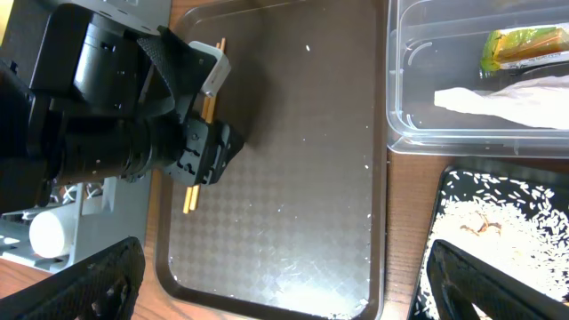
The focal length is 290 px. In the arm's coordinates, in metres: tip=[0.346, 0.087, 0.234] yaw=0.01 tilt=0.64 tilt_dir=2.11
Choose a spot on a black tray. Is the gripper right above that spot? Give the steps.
Black tray: pixel (552, 180)
Where the gripper would land: (360, 215)
Error right in the picture ≈ 0.170 m
Error up in the picture ≈ 0.036 m
Picture right, in the arm's axes = (cos(yaw), sin(yaw)) = (cos(0.01), sin(0.01)) = (1.000, 0.010)
Picture up, in the arm's axes = (-sin(yaw), cos(yaw)) = (-0.010, 1.000)
Move = error right × picture right + error up × picture up = 0.170 × (1.000, 0.010) + 0.036 × (-0.010, 1.000) = (0.170, 0.038) m
New position = tip + move = (0.346, 0.087) + (0.170, 0.038) = (0.516, 0.125) m
Distance to move = √(0.170² + 0.038²) = 0.174 m
Lined up (within 0.02 m)? 0.174 ≥ 0.02, so no
